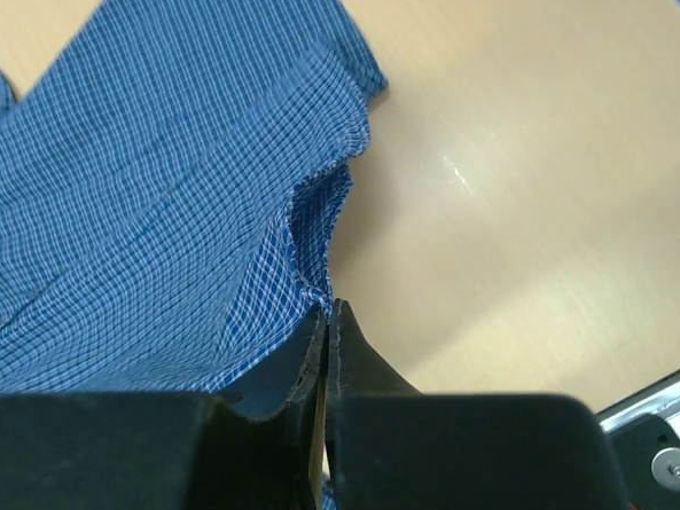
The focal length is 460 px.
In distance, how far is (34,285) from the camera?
0.391m

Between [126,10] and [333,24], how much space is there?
0.184 meters

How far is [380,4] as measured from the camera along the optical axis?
35.8cm

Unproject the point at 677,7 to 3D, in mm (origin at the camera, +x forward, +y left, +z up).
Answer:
(318, -241, 177)

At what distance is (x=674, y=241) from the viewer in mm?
316

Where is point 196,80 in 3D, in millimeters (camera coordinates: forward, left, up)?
(379, 120, 146)

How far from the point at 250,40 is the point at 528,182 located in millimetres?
248

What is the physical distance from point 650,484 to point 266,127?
0.381 m

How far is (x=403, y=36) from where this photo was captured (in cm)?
35.4

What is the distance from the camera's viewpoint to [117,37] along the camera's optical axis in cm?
39.3

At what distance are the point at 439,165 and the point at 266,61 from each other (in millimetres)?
163

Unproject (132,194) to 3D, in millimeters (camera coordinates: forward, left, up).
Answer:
(383, 175, 51)

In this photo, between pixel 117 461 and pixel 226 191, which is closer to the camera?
pixel 117 461

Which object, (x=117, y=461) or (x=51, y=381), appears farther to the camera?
(x=51, y=381)

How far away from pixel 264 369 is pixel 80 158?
0.385 meters

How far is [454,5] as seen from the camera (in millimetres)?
347

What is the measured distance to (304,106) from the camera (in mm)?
325

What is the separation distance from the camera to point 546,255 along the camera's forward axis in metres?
0.333

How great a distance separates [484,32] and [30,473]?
0.385 meters

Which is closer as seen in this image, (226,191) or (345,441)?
(345,441)

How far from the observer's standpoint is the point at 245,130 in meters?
0.353
